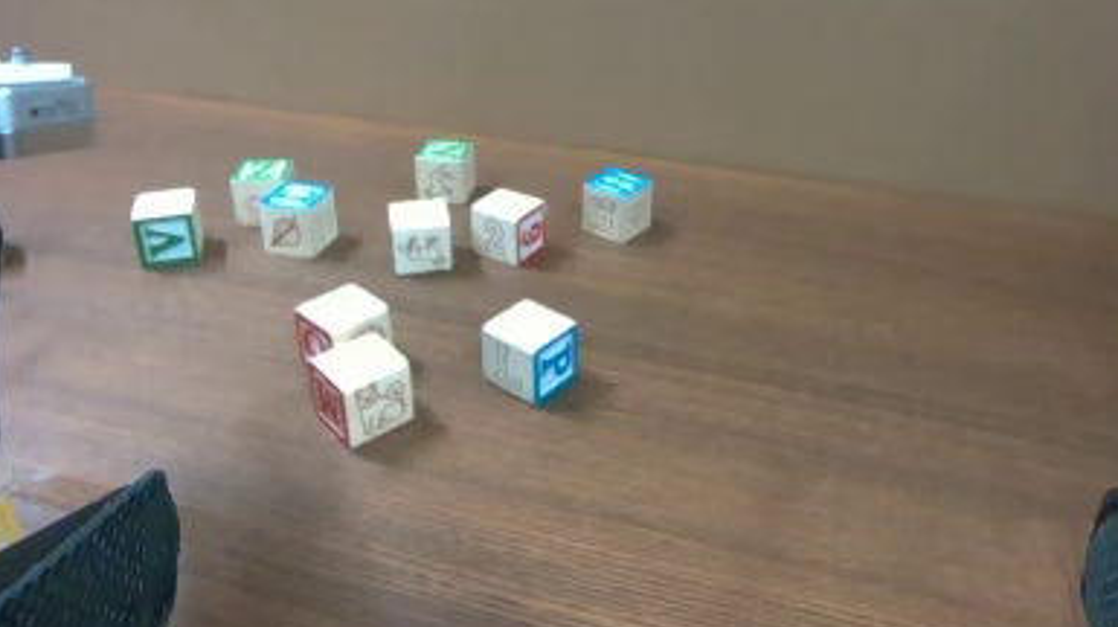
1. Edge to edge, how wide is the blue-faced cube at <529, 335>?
4.5 centimetres
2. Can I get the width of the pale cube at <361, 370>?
4.2 centimetres
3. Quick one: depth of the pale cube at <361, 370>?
37.2 centimetres
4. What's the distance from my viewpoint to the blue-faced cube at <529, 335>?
39.8 centimetres
